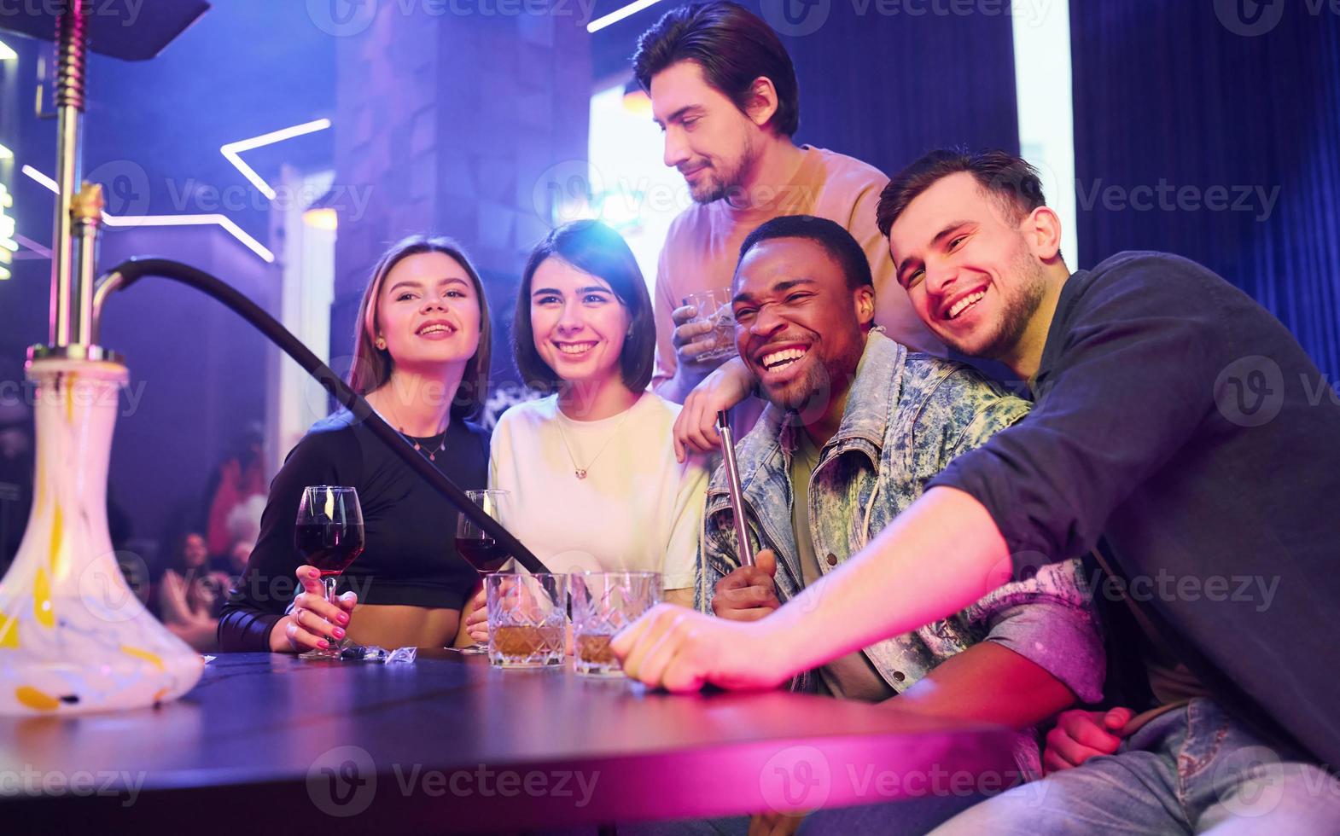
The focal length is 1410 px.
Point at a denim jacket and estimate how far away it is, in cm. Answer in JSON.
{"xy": [876, 492], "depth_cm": 161.8}
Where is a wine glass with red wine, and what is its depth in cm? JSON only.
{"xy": [329, 540], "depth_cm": 154.1}
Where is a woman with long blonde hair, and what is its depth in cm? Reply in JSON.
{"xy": [392, 497], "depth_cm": 210.9}
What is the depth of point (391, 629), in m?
2.00
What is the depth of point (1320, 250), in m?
2.85
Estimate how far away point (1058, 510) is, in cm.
110.1
